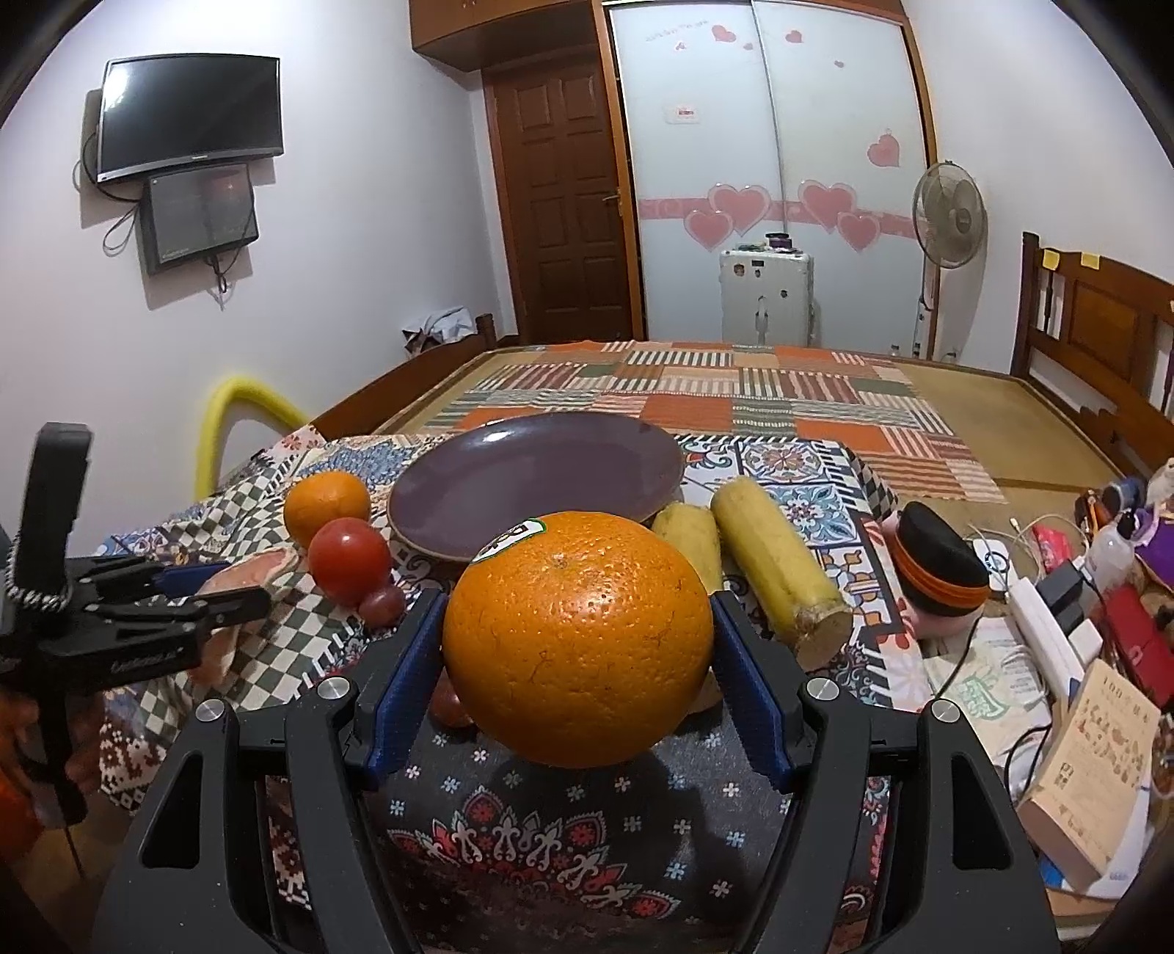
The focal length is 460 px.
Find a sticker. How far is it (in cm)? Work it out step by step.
Position in the image: (527, 528)
Edge pixels: (478, 552), (542, 522)
Size in pixels = sqrt((542 - 478)^2 + (552 - 522)^2) = 71 px
Physical size: about 1.7 cm
Depth = focal length * physical size / size in pixels = 460 * 1.7 / 71 = 11.0 cm
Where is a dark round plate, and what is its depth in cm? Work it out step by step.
Position in the image: (499, 475)
Edge pixels: (388, 513), (679, 446)
Size in pixels = sqrt((679 - 388)^2 + (513 - 446)^2) = 299 px
Physical size: about 19.3 cm
Depth = focal length * physical size / size in pixels = 460 * 19.3 / 299 = 29.7 cm
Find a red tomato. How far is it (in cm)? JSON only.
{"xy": [348, 551], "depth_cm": 21.5}
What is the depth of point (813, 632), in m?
0.150
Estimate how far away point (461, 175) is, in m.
2.192
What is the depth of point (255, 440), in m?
1.212
